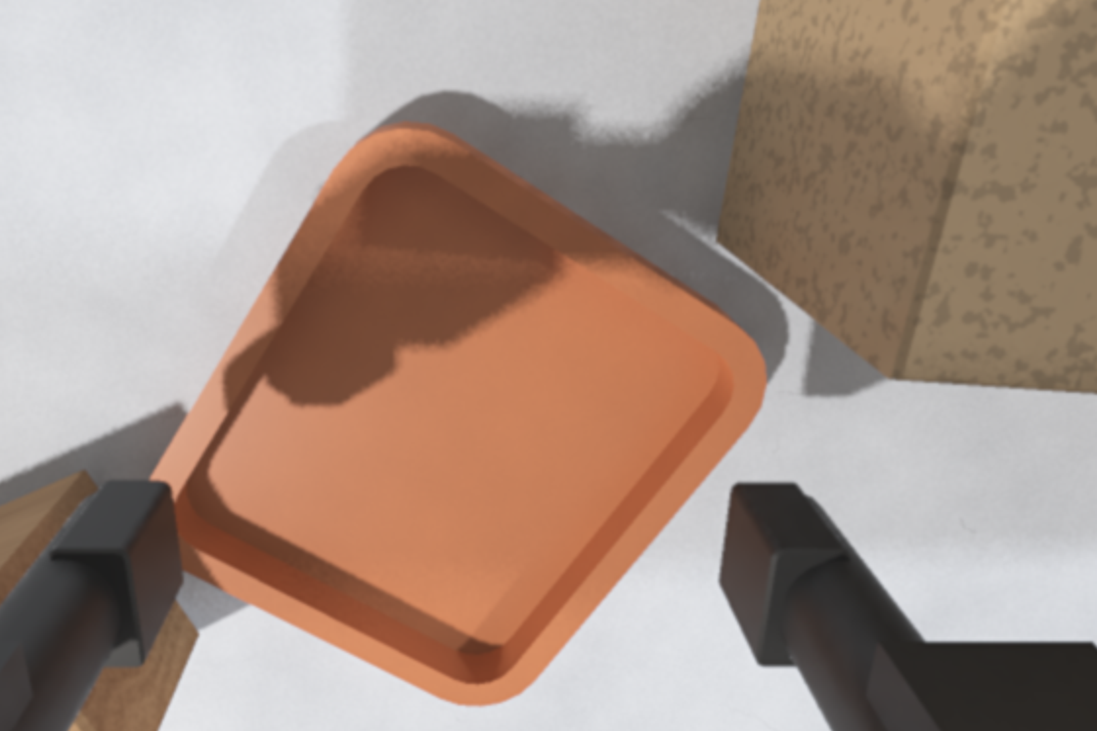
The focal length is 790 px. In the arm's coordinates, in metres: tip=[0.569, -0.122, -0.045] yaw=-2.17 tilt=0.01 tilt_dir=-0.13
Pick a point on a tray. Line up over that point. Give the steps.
Tray: at (452, 421)
Where the gripper would land: (452, 427)
Error right in the image ≈ -0.001 m
Error up in the image ≈ 0.001 m
Image right, in the arm's axes = (cos(yaw), sin(yaw)) = (cos(-2.17), sin(-2.17)) = (-0.564, -0.826)
Image up, in the arm's axes = (-sin(yaw), cos(yaw)) = (0.826, -0.564)
Move = error right × image right + error up × image up = -0.001 × (-0.564, -0.826) + 0.001 × (0.826, -0.564) = (0.001, 0.000) m
Goal = tip + move = (0.569, -0.122) + (0.001, 0.000) = (0.570, -0.122) m
Length of the move = √(0.001² + 0.000²) = 0.001 m
Lined up already (within 0.02 m)? 0.001 < 0.02, so yes
